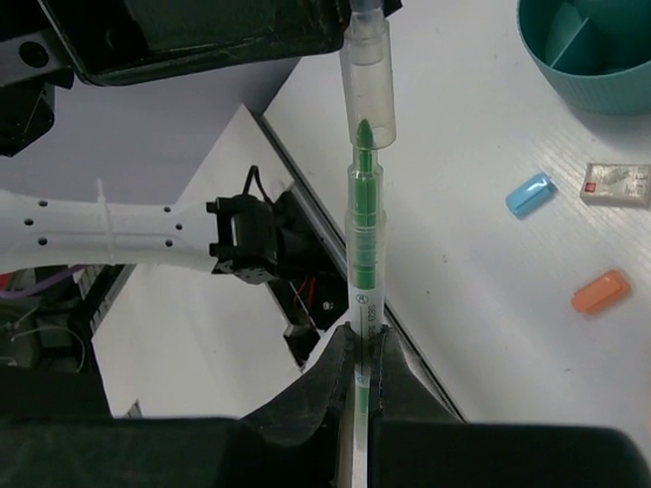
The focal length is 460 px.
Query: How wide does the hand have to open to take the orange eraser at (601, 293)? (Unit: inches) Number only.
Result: 1.0
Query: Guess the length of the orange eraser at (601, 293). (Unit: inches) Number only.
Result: 1.8
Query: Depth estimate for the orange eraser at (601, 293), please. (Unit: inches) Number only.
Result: 15.1
